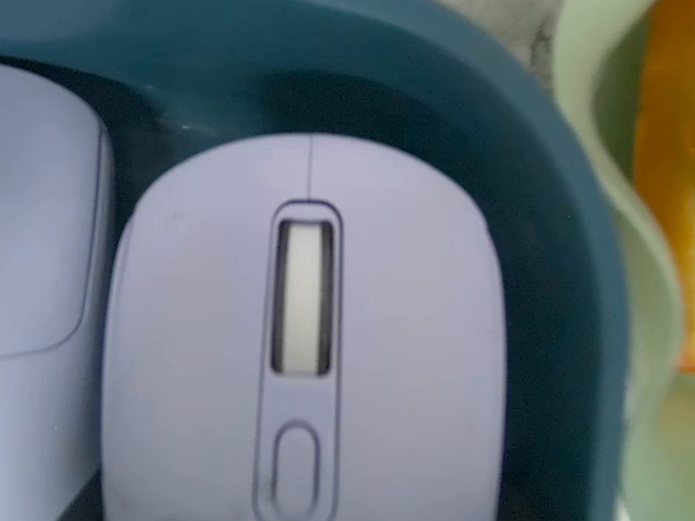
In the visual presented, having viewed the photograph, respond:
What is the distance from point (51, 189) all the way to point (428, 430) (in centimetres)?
7.0

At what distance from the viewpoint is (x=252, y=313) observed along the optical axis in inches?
2.83

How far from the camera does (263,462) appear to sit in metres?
0.070

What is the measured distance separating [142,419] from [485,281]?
0.053 m

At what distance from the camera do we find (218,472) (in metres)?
0.070

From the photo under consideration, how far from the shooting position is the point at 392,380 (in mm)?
74

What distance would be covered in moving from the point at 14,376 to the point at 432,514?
6.6cm

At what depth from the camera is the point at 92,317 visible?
0.280ft

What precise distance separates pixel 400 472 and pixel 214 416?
2.6 cm

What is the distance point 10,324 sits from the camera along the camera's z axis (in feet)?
0.255

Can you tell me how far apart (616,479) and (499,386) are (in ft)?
0.073

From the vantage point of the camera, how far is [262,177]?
0.245 ft

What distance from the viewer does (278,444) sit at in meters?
0.071

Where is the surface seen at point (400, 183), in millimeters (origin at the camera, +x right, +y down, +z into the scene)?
(8, -11, 78)

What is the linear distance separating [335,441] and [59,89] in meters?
0.074

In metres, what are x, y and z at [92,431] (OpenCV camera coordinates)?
(-0.045, 0.028, 0.089)

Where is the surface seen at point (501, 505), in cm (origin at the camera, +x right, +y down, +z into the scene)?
(2.3, 3.4, 8.4)

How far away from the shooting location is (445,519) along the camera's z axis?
0.245 feet
